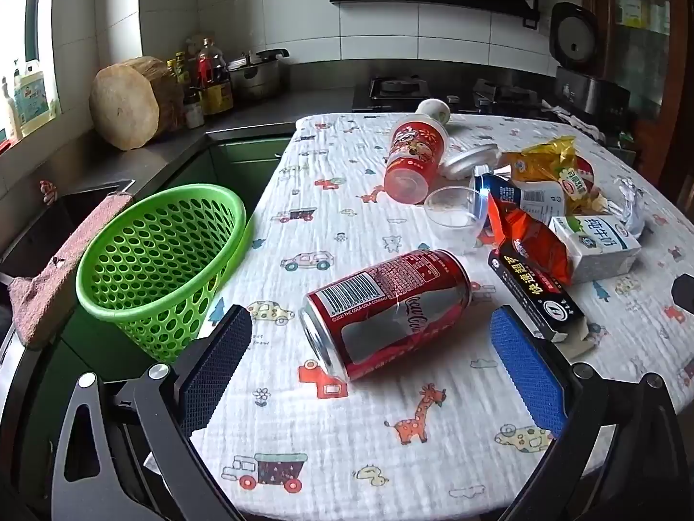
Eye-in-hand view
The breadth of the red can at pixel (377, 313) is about 62 mm.
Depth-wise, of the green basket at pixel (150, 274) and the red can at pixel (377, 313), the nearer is the red can.
